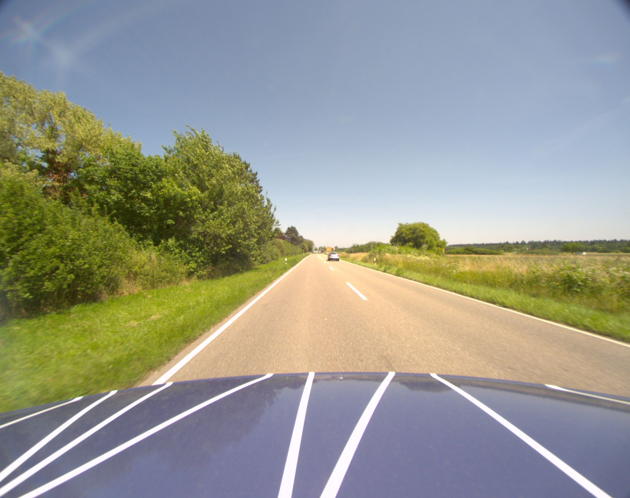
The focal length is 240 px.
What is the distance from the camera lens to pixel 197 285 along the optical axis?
13.3 m

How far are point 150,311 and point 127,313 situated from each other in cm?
80

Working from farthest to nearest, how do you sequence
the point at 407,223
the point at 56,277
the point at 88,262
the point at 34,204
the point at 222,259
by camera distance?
the point at 407,223, the point at 222,259, the point at 88,262, the point at 56,277, the point at 34,204

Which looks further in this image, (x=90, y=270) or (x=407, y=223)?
(x=407, y=223)

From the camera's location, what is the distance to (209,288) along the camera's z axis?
12.3 meters

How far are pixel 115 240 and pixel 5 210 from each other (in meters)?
3.30

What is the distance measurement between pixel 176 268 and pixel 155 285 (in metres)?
1.71

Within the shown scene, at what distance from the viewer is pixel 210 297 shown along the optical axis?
9260mm

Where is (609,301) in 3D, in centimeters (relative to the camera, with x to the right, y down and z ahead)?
(780, 139, 635)

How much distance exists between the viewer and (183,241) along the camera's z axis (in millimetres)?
16883

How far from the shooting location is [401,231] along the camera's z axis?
34732 mm

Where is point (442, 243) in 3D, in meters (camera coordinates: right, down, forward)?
(17.54, -0.79, 32.99)

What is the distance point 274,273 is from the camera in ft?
56.7

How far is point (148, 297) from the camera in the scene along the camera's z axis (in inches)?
382

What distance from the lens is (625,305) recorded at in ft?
20.8

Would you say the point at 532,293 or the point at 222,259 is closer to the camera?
the point at 532,293

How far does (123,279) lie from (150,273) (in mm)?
1666

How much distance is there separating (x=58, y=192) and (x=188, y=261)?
27.6 feet

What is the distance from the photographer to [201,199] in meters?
14.9

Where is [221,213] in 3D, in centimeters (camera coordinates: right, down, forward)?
(-568, -213, 1438)

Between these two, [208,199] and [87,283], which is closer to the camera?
[87,283]

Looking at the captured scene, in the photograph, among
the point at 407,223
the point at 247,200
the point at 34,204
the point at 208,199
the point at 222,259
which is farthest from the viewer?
the point at 407,223

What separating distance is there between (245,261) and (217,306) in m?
15.6
